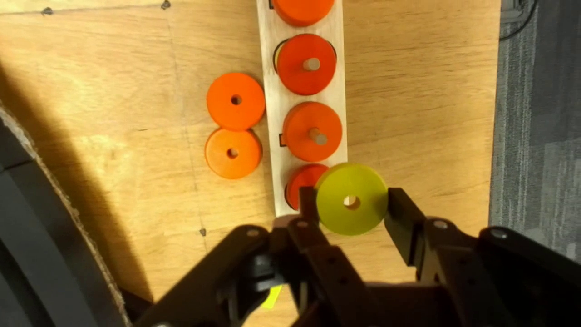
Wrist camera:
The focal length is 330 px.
(1) I'd like the distance from the camera to the orange disc seen at (x=234, y=98). In meters, please. Roughly is fine.
Solution: 0.22m.
(2) Estimate the orange disc seen at (x=234, y=98)'s real width, not how big it looks in the image. In meters, please. Roughly is fine.
Solution: 0.04m.
(3) Checking: how far is the pale wooden platform seen at (x=111, y=69) from my camera right now in meters? Roughly is fine.
Solution: 0.21m.
